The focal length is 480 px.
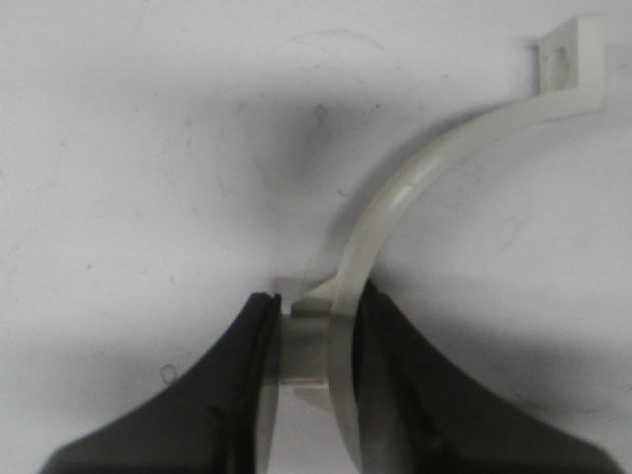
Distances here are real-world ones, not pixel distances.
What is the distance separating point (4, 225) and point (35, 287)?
0.02 m

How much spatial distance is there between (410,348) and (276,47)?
0.08m

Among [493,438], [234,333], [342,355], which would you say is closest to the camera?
[493,438]

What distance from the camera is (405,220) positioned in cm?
13.3

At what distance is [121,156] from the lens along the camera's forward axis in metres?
0.13

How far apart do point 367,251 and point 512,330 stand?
50 mm

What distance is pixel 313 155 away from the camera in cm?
13.2

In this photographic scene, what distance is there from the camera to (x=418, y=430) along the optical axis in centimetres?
6.9

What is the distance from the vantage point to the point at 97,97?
0.13 metres

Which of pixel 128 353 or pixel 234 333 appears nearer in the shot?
pixel 234 333

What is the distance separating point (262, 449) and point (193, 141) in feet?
0.26

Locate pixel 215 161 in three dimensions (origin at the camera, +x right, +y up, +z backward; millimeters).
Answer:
(-28, 15, -132)

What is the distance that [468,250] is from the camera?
0.13 metres

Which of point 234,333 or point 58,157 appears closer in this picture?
point 234,333

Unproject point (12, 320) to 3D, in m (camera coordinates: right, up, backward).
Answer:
(-0.085, -0.030, -0.137)

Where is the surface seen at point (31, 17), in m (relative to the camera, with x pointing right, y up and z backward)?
(-0.076, 0.052, -0.129)

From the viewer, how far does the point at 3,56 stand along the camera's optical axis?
0.13 metres

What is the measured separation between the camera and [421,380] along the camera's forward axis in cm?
7.9

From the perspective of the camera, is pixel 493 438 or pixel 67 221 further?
pixel 67 221

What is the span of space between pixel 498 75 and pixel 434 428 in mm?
97

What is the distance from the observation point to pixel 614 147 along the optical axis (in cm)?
13.1

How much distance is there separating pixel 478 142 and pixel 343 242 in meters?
0.04

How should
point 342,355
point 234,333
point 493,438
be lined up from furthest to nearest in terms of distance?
point 342,355 > point 234,333 > point 493,438
